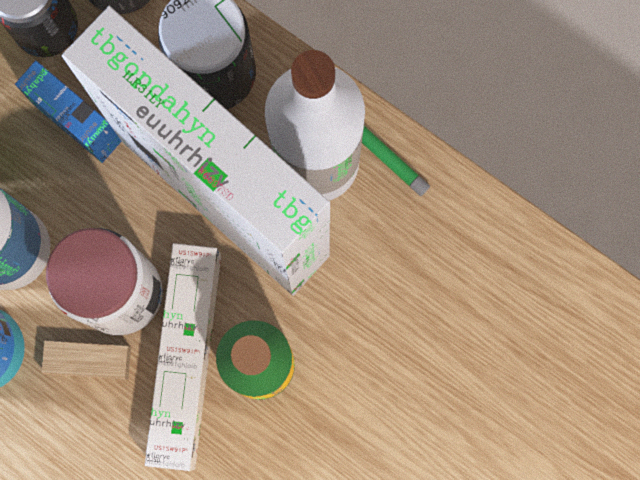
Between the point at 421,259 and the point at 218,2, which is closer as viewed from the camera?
the point at 218,2

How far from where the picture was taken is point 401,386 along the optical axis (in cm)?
118.1

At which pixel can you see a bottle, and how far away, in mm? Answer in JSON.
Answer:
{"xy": [317, 122], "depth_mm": 980}

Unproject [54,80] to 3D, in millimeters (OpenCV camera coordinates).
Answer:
(-225, -135, 1146)

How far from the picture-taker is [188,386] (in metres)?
1.135

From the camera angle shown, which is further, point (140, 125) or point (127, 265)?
point (127, 265)

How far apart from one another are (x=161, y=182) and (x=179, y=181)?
0.133 metres

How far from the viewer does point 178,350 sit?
114.0 cm

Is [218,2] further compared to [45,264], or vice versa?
[45,264]

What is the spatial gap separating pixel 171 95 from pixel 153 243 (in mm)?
296

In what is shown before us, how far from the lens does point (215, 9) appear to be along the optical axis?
1.089 m

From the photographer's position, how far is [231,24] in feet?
3.567

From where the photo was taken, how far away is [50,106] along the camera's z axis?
3.751 ft

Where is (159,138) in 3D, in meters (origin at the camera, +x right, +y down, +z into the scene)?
(-0.109, -0.069, 0.923)

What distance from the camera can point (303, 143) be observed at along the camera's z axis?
100.4 cm

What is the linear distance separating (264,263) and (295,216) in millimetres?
212

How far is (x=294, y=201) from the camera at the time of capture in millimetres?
916

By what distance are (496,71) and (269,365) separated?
3.205ft
